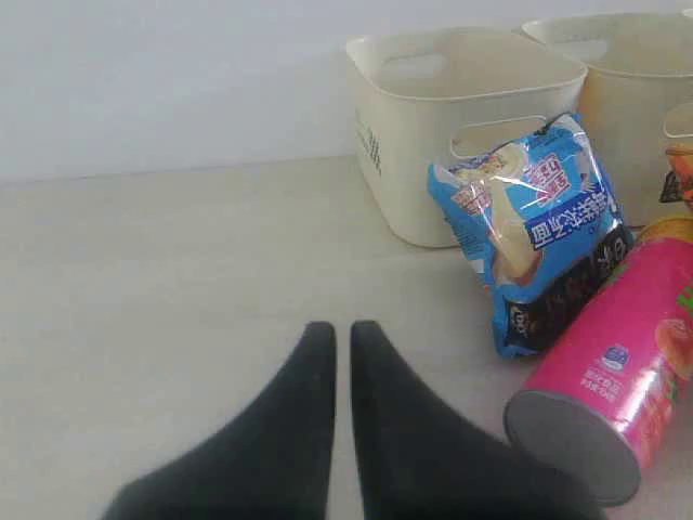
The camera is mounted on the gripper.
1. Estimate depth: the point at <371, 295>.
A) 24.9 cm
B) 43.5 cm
B) 43.5 cm
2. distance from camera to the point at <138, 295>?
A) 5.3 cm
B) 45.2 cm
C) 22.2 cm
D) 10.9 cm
B) 45.2 cm
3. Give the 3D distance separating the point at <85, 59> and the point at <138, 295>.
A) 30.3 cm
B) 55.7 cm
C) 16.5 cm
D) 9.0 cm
A) 30.3 cm
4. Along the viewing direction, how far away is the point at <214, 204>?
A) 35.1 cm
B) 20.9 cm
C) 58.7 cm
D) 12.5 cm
C) 58.7 cm
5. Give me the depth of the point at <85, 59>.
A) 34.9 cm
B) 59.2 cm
B) 59.2 cm
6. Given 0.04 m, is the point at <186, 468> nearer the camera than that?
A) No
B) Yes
A) No
